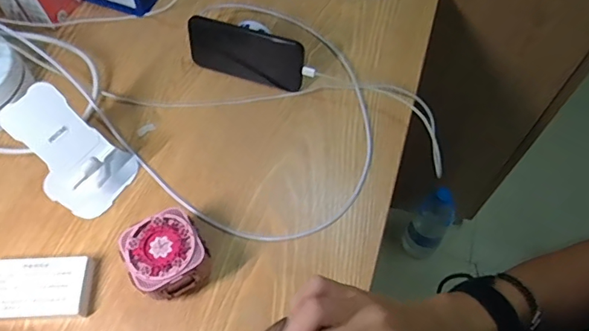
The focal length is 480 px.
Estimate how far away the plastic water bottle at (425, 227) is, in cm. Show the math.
Edge pixels: (450, 190), (410, 255)
Real span ≈ 17.9 cm
Span in the image = √((450 − 410)² + (255 − 190)²) = 76 px
Distance = focal length × real span ÷ span in the image = 480 × 17.9 ÷ 76 = 113.1 cm
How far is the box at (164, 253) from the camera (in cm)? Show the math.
Edge pixels: (151, 216), (183, 295)
Real span ≈ 8.2 cm
Span in the image = √((183 − 151)² + (295 − 216)²) = 85 px
Distance = focal length × real span ÷ span in the image = 480 × 8.2 ÷ 85 = 46.3 cm
